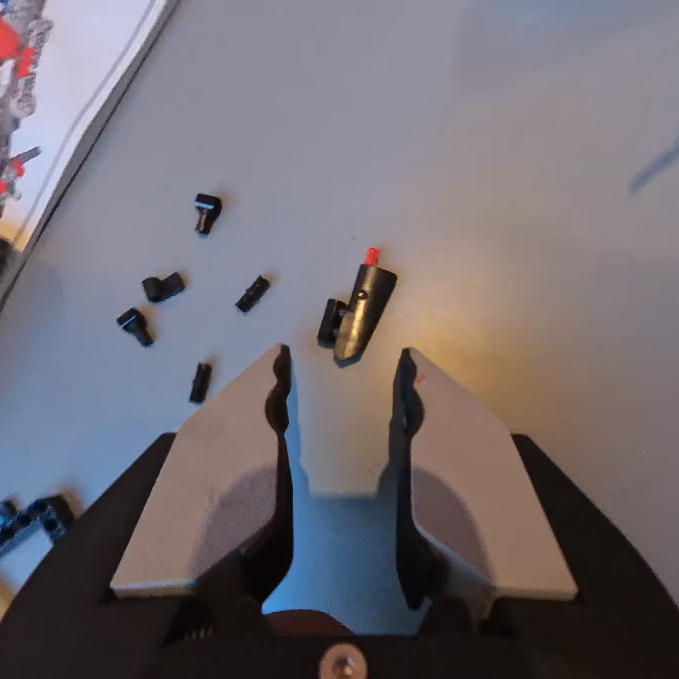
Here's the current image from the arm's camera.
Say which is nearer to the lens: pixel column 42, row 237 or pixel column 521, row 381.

pixel column 521, row 381

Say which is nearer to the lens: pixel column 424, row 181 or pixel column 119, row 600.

pixel column 119, row 600

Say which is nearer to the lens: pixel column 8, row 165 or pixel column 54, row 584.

pixel column 54, row 584

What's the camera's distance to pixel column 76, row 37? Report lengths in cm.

20.1

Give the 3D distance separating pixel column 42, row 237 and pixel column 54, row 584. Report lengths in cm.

17.3

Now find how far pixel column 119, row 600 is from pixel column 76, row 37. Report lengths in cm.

23.8

